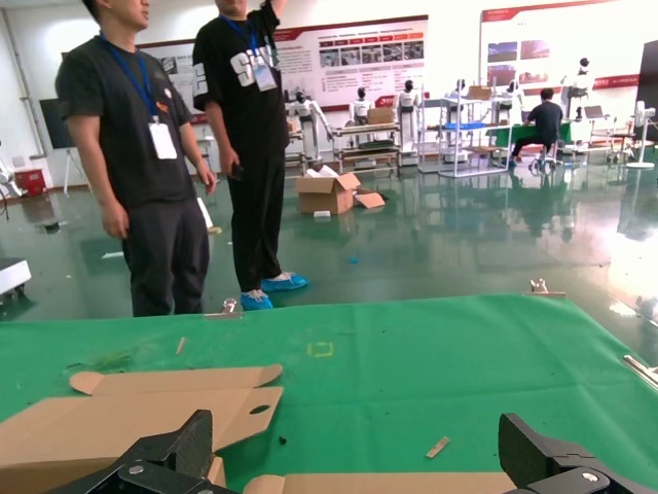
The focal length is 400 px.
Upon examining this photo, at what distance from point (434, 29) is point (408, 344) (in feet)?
19.668

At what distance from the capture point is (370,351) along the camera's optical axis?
0.611m

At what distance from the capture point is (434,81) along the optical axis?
224.70 inches

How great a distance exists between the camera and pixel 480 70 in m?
5.551

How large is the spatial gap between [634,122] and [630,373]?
6.501 metres

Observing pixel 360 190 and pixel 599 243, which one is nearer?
pixel 599 243

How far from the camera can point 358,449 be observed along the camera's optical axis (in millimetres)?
435

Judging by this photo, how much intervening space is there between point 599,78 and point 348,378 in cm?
666.4

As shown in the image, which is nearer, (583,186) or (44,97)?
(583,186)

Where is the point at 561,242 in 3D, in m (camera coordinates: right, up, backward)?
(1.821, 0.057, -3.158)

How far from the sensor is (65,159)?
612.1 centimetres

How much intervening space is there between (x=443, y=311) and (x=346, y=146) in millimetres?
5570

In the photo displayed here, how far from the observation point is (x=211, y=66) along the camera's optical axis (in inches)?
63.25

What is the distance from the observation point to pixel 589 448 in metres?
0.407

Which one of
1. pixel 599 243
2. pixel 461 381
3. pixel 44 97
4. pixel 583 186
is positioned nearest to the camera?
pixel 461 381

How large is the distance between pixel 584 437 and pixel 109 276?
129.86 inches

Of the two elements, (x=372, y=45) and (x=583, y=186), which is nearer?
(x=583, y=186)

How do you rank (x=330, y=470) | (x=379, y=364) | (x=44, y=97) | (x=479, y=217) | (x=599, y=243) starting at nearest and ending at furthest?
(x=330, y=470) < (x=379, y=364) < (x=599, y=243) < (x=479, y=217) < (x=44, y=97)

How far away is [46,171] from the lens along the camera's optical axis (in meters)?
6.251

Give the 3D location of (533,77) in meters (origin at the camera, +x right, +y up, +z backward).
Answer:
(2.788, 2.372, -5.509)

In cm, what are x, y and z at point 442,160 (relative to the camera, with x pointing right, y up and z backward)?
(165.9, 133.2, -599.0)

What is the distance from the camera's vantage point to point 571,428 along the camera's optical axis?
433 mm

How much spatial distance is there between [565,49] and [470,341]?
631.8cm
